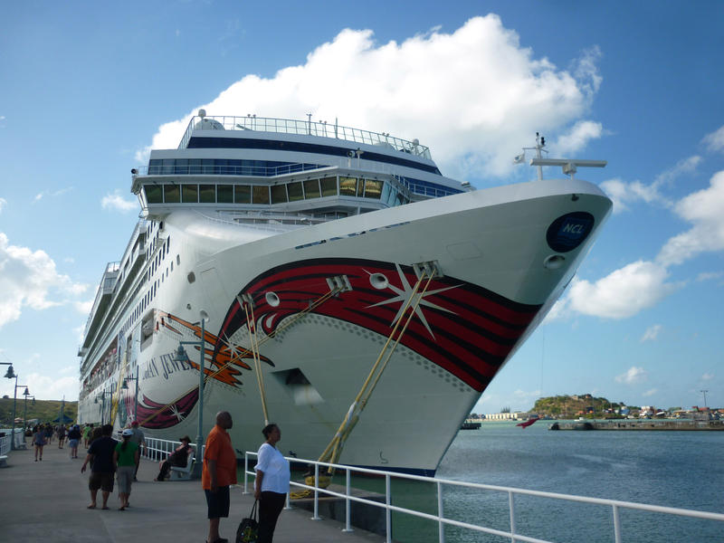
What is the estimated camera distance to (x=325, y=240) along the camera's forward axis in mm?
12500

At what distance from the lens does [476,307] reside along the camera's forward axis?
1152 centimetres

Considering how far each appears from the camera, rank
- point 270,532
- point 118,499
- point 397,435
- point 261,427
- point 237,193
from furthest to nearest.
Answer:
point 237,193, point 261,427, point 397,435, point 118,499, point 270,532

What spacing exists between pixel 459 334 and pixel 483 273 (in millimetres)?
1356

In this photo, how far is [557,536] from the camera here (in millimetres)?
13172

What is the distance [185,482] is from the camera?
524 inches

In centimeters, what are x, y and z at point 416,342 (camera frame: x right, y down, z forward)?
(110, 143, 1199)

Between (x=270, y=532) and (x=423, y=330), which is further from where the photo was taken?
(x=423, y=330)

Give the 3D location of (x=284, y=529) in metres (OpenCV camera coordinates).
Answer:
(-0.95, 3.18, 7.34)

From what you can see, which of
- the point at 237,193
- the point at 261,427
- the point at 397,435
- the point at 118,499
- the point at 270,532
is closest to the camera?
the point at 270,532

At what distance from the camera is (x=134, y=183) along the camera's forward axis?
1981 cm

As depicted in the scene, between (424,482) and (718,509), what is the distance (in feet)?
34.7

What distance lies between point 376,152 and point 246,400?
11360mm

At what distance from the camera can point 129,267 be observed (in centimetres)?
3369

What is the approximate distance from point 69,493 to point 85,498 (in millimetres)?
1001

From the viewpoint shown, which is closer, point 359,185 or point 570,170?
point 570,170

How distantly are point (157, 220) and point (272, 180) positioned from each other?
5.02 meters

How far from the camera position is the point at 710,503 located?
20.7m

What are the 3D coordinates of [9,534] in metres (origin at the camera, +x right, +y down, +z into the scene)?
(-4.26, 3.18, 7.21)

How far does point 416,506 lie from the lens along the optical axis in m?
13.6

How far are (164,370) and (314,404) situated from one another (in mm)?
8916

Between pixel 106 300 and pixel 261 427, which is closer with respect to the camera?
pixel 261 427

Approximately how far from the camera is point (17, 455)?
82.9 feet
